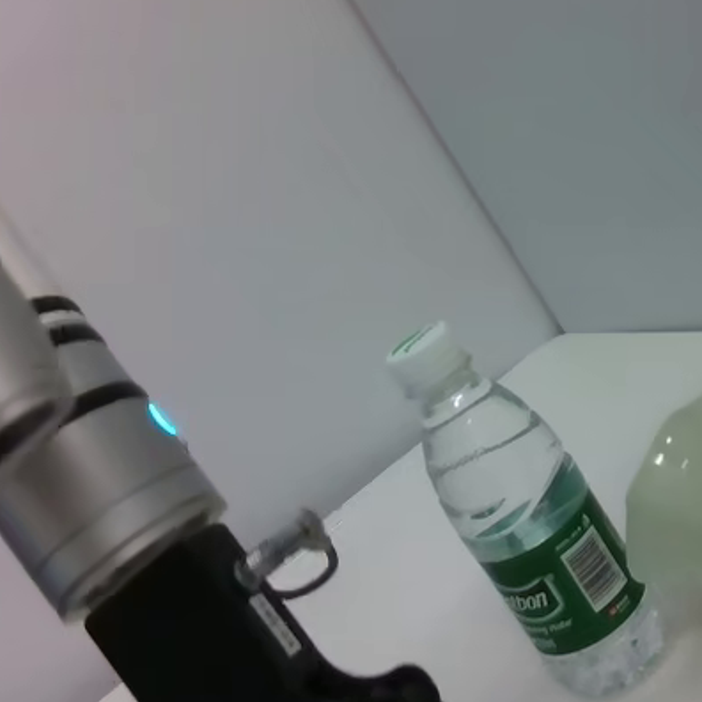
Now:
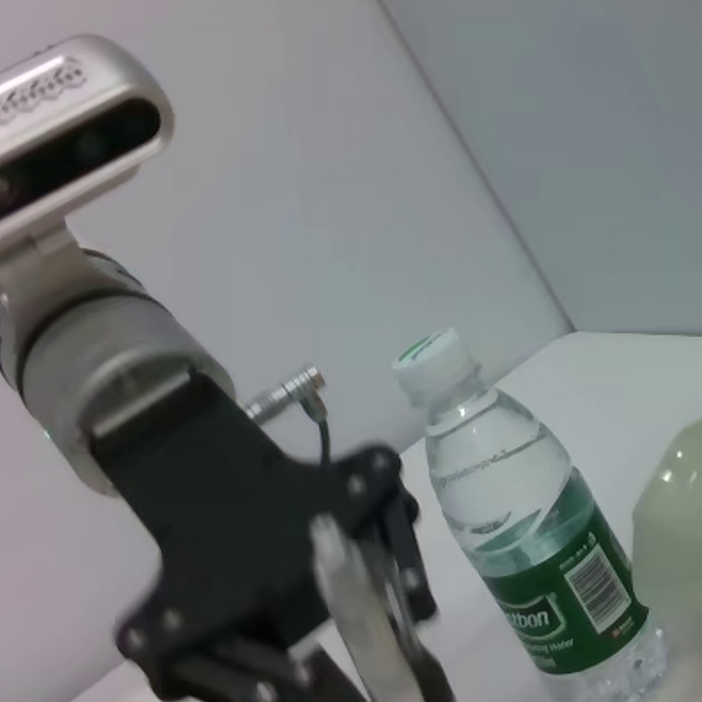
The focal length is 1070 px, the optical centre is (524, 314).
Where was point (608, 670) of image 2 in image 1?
[607, 650]
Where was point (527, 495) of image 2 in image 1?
[522, 481]
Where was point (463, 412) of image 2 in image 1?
[457, 402]
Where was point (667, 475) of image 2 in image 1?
[658, 459]
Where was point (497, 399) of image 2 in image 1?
[490, 389]
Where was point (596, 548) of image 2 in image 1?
[590, 529]
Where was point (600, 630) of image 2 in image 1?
[597, 609]
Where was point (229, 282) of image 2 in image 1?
[220, 296]
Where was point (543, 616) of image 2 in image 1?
[541, 597]
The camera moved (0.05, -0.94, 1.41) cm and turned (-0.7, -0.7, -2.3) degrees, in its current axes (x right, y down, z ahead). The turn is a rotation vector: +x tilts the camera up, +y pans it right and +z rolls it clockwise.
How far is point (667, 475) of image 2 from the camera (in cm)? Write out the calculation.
Match in image 1: (658, 459)
Lens distortion: small
Without the rotation = (658, 459) rotated by (0.7, 0.7, 2.3) degrees = (665, 451)
Shift in y = 451 - 475 = -24 px
Pixels from centre = 451 - 314 = 137 px
Depth = (focal length * move down - pixels from centre * move ahead) / shift = (1070 * (-0.94) - 137 * 1.41) / (-24) = (-1005.8 - 193.17) / (-24) = -1198.97 / (-24) = 50.0 cm
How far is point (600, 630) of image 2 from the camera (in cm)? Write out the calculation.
Match in image 1: (597, 609)
Lens distortion: small
Without the rotation = (597, 609) rotated by (0.7, 0.7, 2.3) degrees = (598, 598)
Shift in y = 598 - 630 = -32 px
Pixels from centre = 598 - 314 = 284 px
Depth = (focal length * move down - pixels from centre * move ahead) / shift = (1070 * (-0.94) - 284 * 1.41) / (-32) = (-1005.8 - 400.44) / (-32) = -1406.24 / (-32) = 43.9 cm
